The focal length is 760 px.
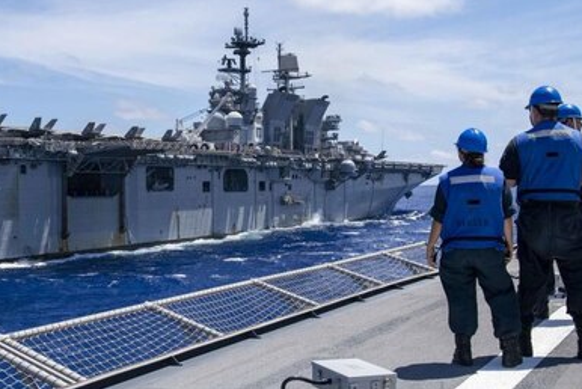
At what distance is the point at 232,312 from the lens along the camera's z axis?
22.2ft

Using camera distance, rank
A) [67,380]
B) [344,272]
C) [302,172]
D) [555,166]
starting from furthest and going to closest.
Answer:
[302,172], [344,272], [555,166], [67,380]

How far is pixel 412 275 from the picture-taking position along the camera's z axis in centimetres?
874

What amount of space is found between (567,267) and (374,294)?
3105 mm

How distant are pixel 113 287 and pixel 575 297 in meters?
19.6

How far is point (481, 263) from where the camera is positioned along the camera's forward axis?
4.63 meters

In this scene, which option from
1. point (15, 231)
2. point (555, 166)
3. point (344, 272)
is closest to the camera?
point (555, 166)

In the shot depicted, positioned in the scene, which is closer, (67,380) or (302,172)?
(67,380)

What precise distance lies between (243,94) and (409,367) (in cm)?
4552

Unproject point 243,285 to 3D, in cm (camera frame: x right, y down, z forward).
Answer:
(-40, 76, 626)

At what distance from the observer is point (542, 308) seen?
633cm

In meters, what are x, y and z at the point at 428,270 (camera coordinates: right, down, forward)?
(1.61, 0.89, 9.05)

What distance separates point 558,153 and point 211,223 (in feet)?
118

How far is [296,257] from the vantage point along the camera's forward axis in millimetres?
31635

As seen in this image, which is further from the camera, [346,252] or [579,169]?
[346,252]

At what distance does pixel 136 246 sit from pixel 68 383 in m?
31.5

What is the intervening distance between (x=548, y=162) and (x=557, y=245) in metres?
0.51

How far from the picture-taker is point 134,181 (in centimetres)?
3469

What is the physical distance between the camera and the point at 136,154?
32.0 m

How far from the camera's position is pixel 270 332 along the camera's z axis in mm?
5796

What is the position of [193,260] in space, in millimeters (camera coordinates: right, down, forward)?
(-3976, 2681, 30679)

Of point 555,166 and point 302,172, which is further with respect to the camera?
point 302,172

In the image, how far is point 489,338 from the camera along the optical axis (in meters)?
5.57
